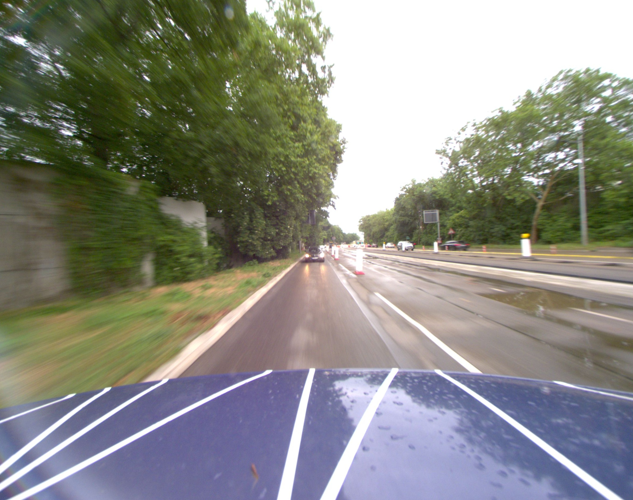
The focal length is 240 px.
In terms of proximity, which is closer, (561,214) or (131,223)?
(131,223)

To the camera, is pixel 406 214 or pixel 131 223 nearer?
pixel 131 223

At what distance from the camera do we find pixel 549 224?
2643cm

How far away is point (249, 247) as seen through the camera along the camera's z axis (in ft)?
60.8

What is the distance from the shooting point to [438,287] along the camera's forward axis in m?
9.11

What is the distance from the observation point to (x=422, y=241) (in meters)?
56.7

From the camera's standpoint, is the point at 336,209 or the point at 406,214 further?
the point at 336,209

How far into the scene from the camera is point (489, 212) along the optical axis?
3502 centimetres

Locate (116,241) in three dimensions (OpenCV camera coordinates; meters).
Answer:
(-6.56, -0.27, 7.92)

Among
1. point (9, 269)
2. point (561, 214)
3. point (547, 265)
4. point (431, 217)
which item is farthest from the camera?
point (431, 217)

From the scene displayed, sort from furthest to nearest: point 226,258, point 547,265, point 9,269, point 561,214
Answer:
point 561,214, point 226,258, point 547,265, point 9,269

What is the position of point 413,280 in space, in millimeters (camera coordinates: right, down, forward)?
(4217, 1344, 10786)

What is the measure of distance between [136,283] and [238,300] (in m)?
4.89

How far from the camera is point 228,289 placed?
864cm

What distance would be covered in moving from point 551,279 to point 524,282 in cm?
101

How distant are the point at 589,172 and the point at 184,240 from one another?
39913mm

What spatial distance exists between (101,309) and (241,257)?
601 inches

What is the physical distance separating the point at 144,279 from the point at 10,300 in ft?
10.3

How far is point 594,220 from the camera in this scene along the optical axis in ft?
74.9

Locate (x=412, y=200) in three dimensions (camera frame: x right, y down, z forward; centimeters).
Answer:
(2222, -1148, 5695)

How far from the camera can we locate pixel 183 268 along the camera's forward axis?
9.96 metres

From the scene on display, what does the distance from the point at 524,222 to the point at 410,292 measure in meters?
32.5

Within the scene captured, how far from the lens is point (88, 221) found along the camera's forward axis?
23.9 feet
